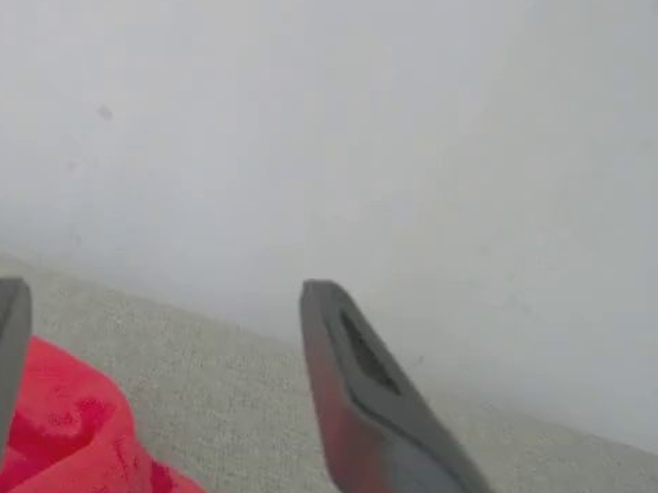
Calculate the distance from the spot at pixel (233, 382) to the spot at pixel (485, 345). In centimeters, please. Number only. 24.7
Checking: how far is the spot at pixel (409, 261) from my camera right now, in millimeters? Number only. 486
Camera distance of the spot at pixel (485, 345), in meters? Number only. 0.518
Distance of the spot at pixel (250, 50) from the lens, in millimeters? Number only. 415
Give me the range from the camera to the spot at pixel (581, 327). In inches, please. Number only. 20.0
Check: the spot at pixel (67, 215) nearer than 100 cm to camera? Yes.
